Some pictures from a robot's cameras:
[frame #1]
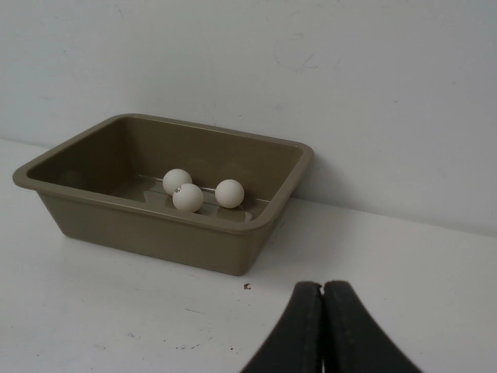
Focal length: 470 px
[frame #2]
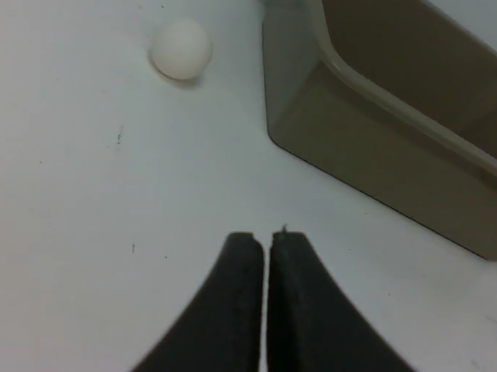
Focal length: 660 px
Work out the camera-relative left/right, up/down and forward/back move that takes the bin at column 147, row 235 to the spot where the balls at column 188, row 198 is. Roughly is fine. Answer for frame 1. Right: 1 in; up: 2 in; forward: 4 in.
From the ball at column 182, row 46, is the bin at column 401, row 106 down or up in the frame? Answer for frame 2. Down.
